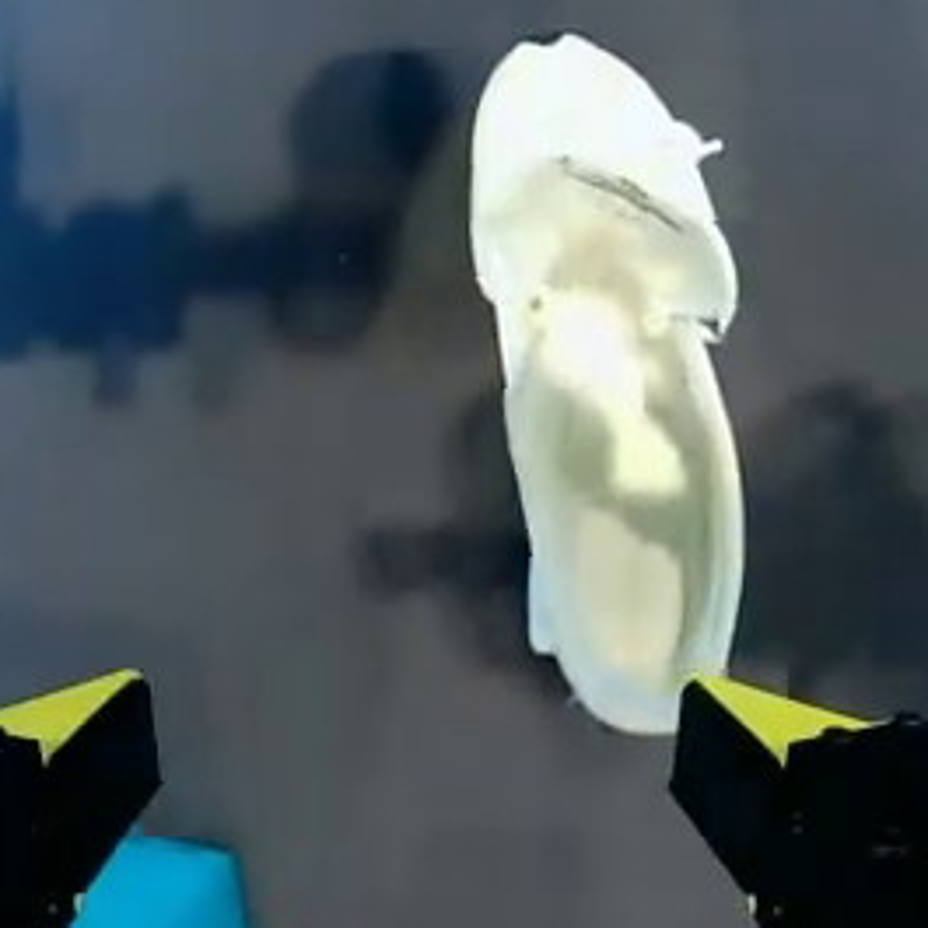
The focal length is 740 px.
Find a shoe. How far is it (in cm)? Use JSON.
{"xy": [639, 316], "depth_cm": 23.5}
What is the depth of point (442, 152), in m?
0.358
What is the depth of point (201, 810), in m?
0.368
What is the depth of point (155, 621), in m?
0.381
